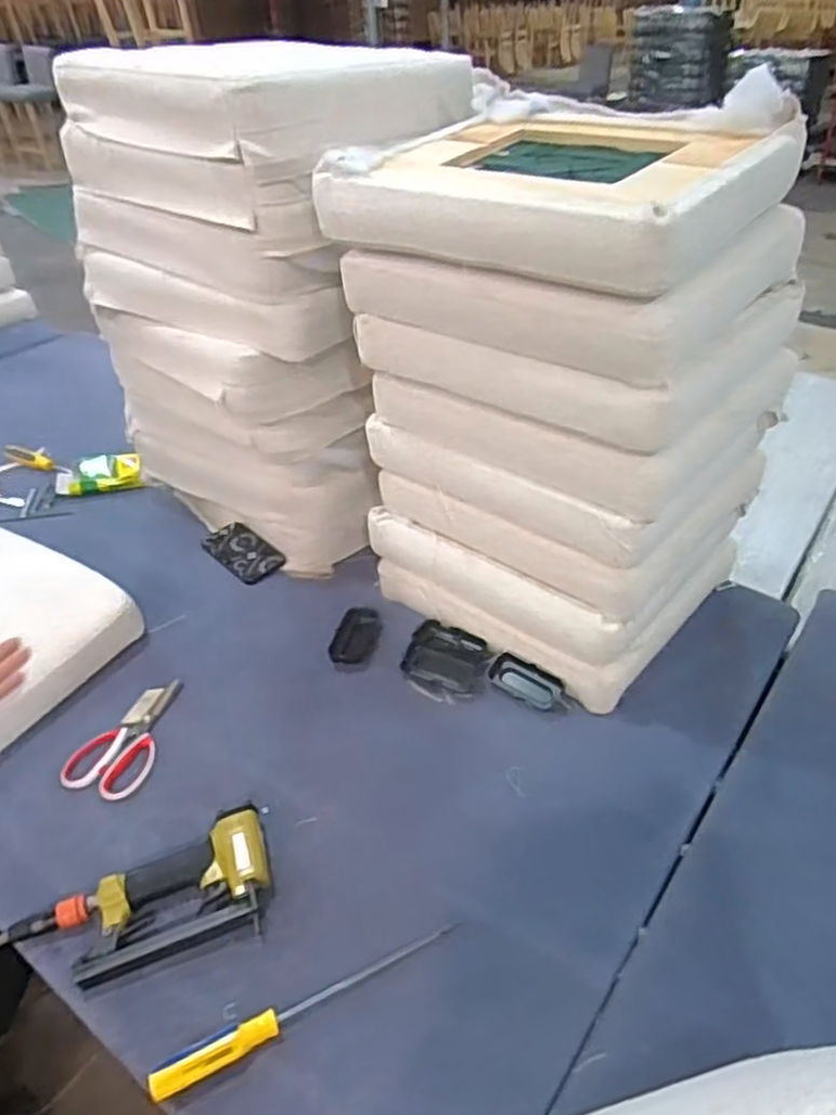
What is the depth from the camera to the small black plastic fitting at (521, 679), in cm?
104.9
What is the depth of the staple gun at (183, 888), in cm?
79.1
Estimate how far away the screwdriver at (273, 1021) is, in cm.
71.6
